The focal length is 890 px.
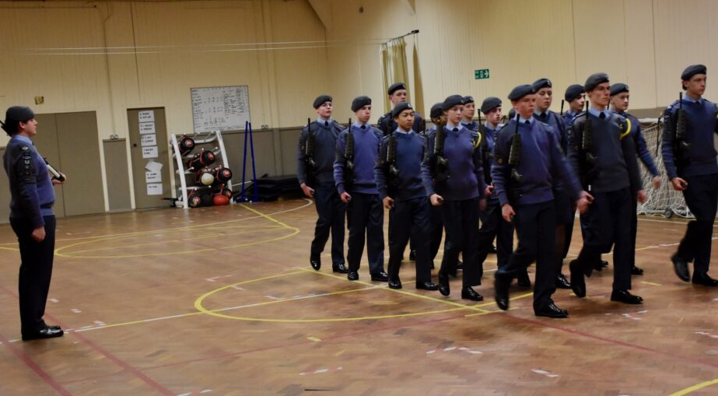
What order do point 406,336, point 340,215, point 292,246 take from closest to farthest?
point 406,336 < point 340,215 < point 292,246

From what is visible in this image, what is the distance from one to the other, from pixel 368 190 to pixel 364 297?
139 centimetres

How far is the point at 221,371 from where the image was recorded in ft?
19.7

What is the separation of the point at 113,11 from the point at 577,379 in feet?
60.8

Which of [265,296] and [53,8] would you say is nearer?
[265,296]

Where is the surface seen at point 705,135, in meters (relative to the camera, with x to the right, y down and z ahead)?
(2.97, -0.53, 7.62)

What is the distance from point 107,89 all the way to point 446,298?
1554 cm

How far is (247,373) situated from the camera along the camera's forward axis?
5919 millimetres

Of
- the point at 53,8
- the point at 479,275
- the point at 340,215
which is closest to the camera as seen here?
the point at 479,275

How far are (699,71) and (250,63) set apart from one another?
16512mm

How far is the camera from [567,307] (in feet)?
23.6

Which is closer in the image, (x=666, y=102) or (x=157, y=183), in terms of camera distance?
(x=666, y=102)

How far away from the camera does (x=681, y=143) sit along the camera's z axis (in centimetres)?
760

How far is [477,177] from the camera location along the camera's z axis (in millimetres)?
7688

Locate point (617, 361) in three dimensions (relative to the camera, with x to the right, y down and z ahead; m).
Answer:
(1.61, 1.02, 5.53)

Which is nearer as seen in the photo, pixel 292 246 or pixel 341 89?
pixel 292 246

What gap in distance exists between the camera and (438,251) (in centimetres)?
1099

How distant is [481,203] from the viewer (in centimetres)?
774

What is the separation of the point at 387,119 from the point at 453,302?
3.31 metres

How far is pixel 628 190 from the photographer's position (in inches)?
281

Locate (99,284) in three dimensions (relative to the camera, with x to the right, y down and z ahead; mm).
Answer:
(-2933, 978, 10153)

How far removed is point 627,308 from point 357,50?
52.2ft

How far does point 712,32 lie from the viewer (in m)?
12.5
